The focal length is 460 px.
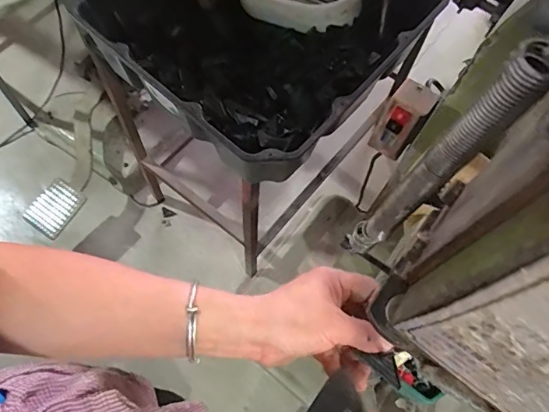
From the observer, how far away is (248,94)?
0.713 meters

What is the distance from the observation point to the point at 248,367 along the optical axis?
47.87 inches

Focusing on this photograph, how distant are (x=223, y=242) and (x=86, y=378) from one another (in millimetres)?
1018

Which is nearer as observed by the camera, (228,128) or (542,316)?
(542,316)

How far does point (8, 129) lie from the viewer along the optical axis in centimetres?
153.9

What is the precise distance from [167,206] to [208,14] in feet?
2.461

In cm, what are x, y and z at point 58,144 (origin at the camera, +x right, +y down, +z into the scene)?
(-70.1, -20.0, 144.4)

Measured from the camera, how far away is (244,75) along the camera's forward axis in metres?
0.725

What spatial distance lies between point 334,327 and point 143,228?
115.7 cm

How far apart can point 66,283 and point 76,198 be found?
3.390ft

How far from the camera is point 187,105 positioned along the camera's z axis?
0.599 meters

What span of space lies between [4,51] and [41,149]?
0.480 m

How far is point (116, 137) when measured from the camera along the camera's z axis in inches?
57.42

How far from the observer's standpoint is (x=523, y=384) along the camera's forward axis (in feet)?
0.442

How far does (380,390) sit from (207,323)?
3.301 feet

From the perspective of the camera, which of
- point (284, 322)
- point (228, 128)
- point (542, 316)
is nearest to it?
point (542, 316)

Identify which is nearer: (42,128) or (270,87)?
(270,87)

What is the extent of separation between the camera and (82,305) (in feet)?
1.133

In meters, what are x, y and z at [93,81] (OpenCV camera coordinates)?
(-0.567, -0.389, 1.389)

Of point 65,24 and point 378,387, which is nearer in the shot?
point 378,387

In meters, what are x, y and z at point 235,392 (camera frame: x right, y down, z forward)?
(-0.102, 0.476, 1.203)

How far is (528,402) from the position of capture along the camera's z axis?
0.143m

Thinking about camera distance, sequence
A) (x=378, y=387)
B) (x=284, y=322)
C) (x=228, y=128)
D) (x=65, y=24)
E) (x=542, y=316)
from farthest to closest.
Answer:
(x=65, y=24)
(x=378, y=387)
(x=228, y=128)
(x=284, y=322)
(x=542, y=316)
